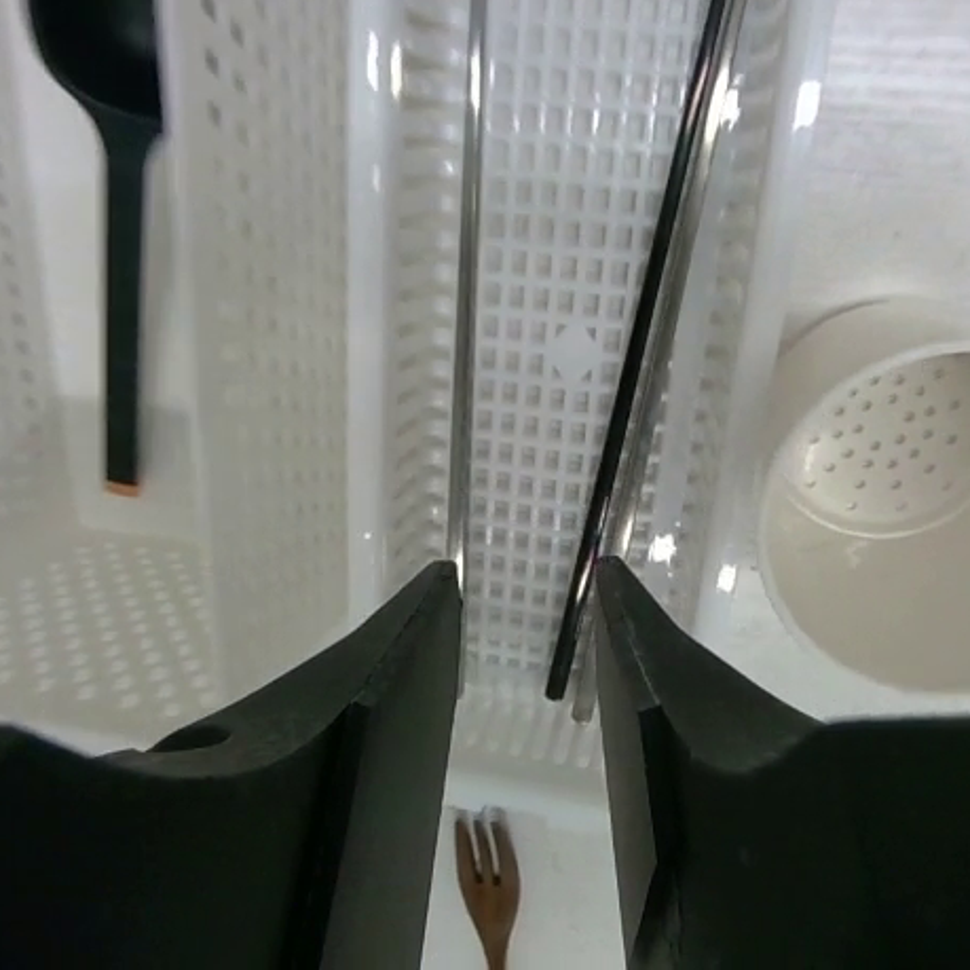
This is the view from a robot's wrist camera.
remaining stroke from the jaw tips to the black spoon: 5 inches.
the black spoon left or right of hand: Left.
